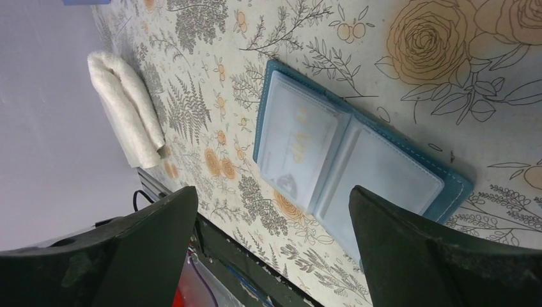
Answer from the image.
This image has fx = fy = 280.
what is distance of the surface at (195,169) to the camera 42.5 centimeters
Is it more than 30 centimeters from the camera to the surface at (326,83)? Reply YES or NO. NO
Camera-wise, the surface at (277,206) or the surface at (86,126), which is closer? The surface at (277,206)
Is the surface at (73,141) less than 43 centimeters from the camera? Reply YES or NO. NO
distance camera the surface at (442,226) 8.7 centimeters
How far is the surface at (94,111) away from the surface at (86,126)? 4.1 centimeters
